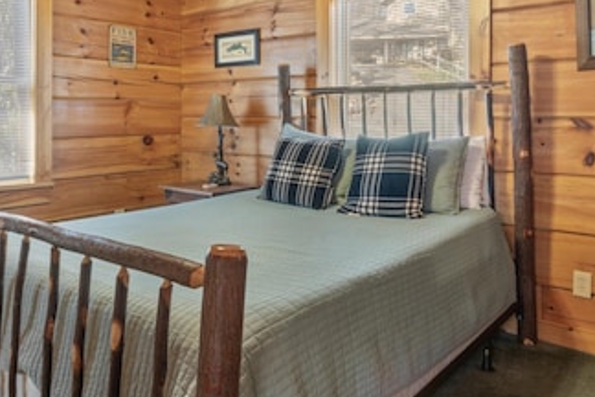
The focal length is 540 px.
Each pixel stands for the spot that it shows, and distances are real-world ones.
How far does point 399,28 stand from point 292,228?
1.52 m

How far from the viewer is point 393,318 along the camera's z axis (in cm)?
168

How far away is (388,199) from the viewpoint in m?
2.45

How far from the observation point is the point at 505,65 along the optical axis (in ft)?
8.76

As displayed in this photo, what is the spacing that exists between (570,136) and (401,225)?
3.18 feet

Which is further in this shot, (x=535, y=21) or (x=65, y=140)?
(x=65, y=140)

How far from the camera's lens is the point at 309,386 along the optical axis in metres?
1.31

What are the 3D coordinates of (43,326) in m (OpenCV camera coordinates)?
(-0.71, 0.34, 1.54)

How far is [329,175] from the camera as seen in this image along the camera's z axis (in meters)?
2.71

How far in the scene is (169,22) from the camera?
3.96 meters

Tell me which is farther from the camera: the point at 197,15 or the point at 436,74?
the point at 197,15

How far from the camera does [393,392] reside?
1.67m

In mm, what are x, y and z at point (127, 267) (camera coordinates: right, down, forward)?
(-382, 148, 1232)

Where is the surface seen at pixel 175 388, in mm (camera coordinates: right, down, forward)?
(-258, 391, 1193)

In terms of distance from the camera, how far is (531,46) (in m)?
2.57

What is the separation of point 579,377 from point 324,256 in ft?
4.58

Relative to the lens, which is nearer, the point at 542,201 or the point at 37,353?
the point at 37,353

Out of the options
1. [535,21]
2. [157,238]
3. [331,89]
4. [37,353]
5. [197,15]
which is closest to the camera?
[37,353]

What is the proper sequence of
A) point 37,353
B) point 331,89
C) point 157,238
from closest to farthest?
point 37,353 < point 157,238 < point 331,89

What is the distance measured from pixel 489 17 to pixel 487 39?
11cm

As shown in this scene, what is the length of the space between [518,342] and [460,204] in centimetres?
74

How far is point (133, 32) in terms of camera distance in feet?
12.2

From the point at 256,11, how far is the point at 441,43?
1369 millimetres
